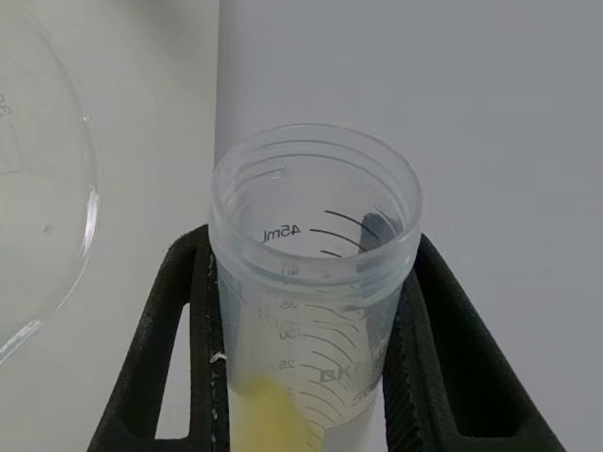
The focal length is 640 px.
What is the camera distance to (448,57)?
380 mm

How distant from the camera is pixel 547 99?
354 mm

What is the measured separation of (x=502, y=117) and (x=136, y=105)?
0.200 metres

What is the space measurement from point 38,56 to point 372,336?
104mm

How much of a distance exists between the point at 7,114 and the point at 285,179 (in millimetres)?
87

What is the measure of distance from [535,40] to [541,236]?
10.7 cm

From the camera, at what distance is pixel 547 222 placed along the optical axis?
0.343 metres

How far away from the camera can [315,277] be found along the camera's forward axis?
9.5 centimetres

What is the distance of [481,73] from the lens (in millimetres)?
370

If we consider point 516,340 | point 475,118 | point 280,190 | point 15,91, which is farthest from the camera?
point 475,118

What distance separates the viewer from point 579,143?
13.53 inches

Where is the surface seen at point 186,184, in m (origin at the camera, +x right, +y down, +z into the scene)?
(-0.071, -0.025, 0.386)

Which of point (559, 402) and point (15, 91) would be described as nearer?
point (15, 91)

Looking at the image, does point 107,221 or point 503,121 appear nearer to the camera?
point 107,221

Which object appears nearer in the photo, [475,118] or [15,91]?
[15,91]

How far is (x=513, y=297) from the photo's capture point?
13.52 inches

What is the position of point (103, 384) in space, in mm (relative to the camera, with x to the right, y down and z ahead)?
(-99, 79, 305)

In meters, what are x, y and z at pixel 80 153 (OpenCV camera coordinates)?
(-0.056, -0.018, 0.158)

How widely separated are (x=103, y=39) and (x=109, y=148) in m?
0.056

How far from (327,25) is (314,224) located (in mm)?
314

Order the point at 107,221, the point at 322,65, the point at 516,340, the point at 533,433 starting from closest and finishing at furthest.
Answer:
the point at 533,433 < the point at 107,221 < the point at 516,340 < the point at 322,65

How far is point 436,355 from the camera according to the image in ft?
0.308

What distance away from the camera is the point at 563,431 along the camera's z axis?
324mm
